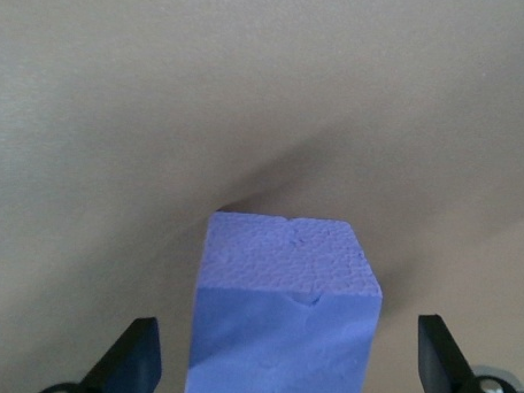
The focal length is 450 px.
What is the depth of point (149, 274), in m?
0.188
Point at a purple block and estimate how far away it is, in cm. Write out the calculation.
Position in the image: (287, 310)
Opposite edges: (194, 319), (371, 339)
Apparent size = sqrt((371 - 194)^2 + (339 - 319)^2) = 178 px
Actual size ≈ 5.8 cm
Distance from the camera = focal length * actual size / apparent size = 450 * 5.8 / 178 = 14.7 cm
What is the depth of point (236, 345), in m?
0.140
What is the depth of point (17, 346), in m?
0.189
